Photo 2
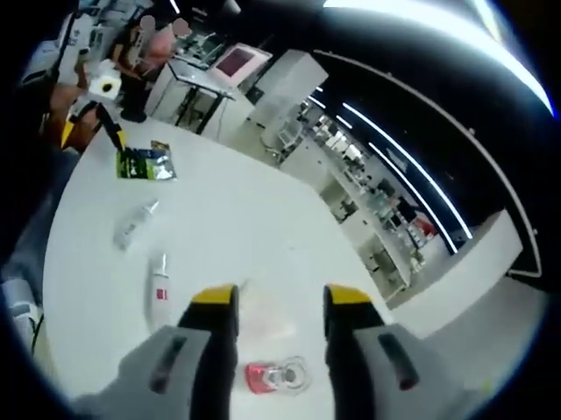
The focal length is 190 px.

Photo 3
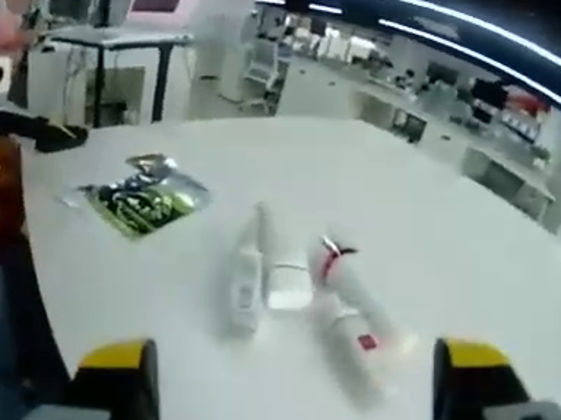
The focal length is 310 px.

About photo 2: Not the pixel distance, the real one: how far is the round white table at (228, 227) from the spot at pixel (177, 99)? Best guess: 1.83 m.
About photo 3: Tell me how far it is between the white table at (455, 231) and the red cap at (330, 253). That's roughly 0.36 m.
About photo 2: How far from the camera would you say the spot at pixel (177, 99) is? It's 1.46 m away.
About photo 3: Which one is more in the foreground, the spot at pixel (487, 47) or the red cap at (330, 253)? the red cap at (330, 253)
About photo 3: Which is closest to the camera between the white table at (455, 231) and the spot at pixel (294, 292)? The spot at pixel (294, 292) is closer to the camera.
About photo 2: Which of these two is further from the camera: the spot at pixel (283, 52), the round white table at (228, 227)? That would be the spot at pixel (283, 52).
